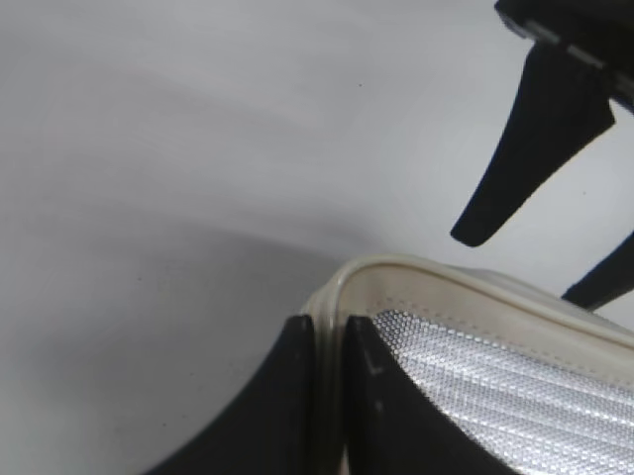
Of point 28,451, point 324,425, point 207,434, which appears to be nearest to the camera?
point 207,434

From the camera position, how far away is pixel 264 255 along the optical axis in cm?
27.4

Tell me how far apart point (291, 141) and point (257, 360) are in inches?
5.19

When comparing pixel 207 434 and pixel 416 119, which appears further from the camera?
pixel 416 119

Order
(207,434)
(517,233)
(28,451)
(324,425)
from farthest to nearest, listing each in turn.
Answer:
(517,233) > (28,451) > (324,425) > (207,434)

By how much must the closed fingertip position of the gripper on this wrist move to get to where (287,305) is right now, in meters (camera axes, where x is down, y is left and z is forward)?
(0.014, 0.018, 0.145)

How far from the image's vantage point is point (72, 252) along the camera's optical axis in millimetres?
259

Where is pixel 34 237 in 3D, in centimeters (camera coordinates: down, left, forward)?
(0.9, 14.9, 25.8)

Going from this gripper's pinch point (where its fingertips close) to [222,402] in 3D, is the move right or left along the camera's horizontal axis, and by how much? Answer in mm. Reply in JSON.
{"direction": "left", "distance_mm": 49}

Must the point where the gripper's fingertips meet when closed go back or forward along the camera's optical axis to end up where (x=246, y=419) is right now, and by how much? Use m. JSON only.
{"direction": "back", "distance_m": 0.045}

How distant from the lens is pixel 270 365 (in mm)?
93

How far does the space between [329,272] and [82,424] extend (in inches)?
5.60

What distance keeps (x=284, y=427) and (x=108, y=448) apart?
19.8 cm

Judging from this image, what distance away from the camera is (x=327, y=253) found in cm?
28.0

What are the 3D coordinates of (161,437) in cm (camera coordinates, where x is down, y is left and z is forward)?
(10.4, 7.4, 23.6)

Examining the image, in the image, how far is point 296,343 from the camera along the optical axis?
10.1 cm

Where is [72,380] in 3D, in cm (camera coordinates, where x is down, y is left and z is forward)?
(7.7, 11.9, 23.9)

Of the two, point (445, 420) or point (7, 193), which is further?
point (7, 193)

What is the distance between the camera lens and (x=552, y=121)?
15.8cm

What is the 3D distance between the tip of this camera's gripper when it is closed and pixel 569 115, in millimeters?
107

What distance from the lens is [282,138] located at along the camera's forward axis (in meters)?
0.300

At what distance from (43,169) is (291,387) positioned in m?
0.244

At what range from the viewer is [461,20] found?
1.162 feet

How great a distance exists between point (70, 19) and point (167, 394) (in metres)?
0.234

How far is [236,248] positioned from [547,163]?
0.546ft

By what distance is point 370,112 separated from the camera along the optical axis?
31.6cm
